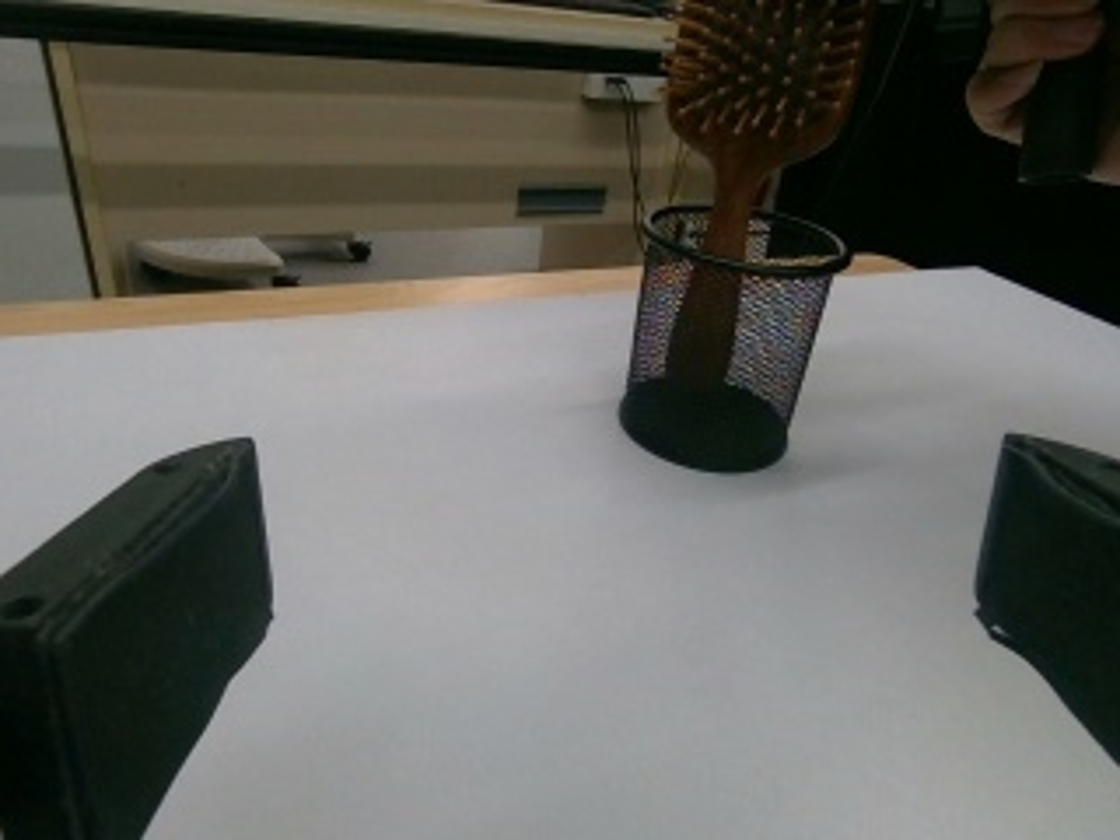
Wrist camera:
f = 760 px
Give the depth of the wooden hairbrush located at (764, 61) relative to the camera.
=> I'd say 310 mm.
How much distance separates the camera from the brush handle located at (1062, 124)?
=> 281 mm, roughly.
